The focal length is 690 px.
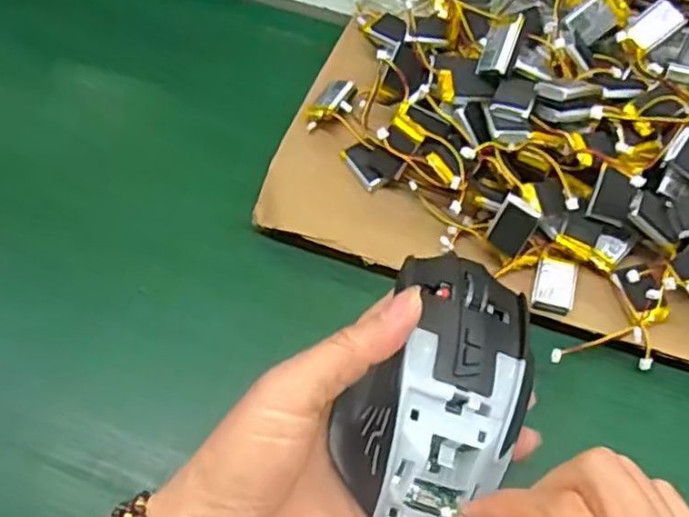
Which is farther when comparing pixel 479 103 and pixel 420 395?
pixel 479 103

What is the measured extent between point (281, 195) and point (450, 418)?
0.18 m

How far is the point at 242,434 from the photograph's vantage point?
0.772ft

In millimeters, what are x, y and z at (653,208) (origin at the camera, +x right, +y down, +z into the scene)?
(155, -25, 338)

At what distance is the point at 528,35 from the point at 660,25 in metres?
0.07

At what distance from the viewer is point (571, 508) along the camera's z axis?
0.670 feet

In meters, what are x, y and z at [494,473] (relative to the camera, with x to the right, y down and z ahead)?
(0.058, 0.084, 0.264)

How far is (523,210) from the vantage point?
335 mm

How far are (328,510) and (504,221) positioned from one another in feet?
0.54

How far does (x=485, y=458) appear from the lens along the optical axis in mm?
259

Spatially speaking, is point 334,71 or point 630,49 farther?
point 334,71

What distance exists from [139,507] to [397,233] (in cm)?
19.6

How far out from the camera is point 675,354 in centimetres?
33.4

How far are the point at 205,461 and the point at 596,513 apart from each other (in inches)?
5.11

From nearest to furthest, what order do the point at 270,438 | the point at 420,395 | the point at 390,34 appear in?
1. the point at 270,438
2. the point at 420,395
3. the point at 390,34

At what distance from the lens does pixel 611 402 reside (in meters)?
0.34

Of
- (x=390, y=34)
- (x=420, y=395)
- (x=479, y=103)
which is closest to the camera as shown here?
(x=420, y=395)

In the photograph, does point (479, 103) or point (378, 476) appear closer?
point (378, 476)

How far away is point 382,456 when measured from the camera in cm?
25.5

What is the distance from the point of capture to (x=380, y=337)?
24.5 centimetres

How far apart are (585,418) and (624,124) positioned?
154 mm

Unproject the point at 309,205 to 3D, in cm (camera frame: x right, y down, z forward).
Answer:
(-1.9, -2.9, 38.4)

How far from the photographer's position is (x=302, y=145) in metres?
0.40
